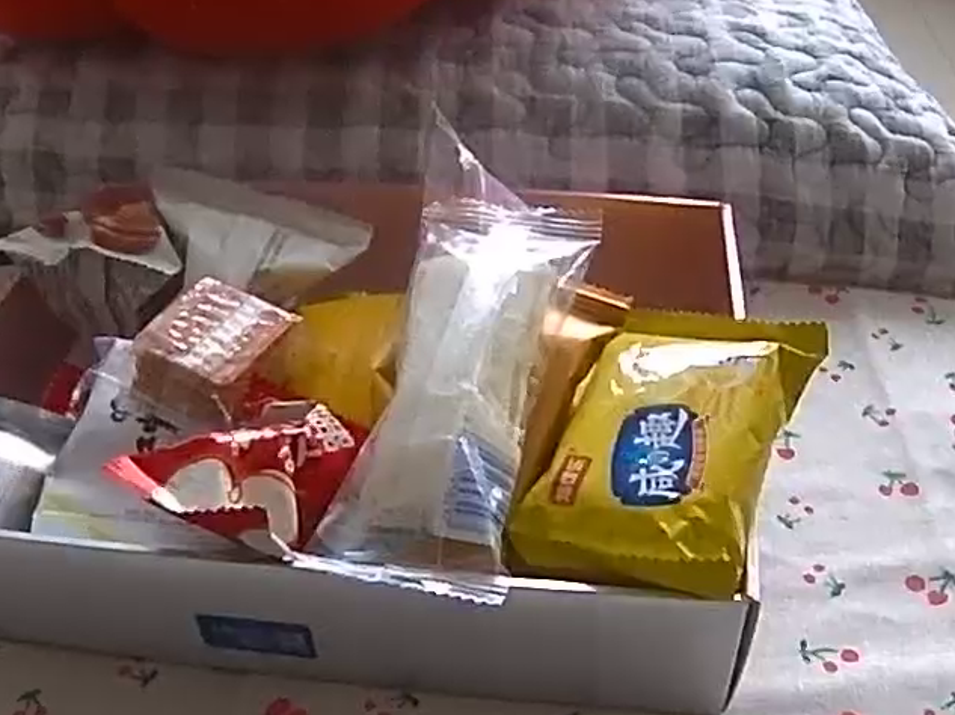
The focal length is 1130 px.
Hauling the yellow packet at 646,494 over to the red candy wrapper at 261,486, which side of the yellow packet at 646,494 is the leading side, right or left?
left
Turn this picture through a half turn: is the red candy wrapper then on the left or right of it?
right
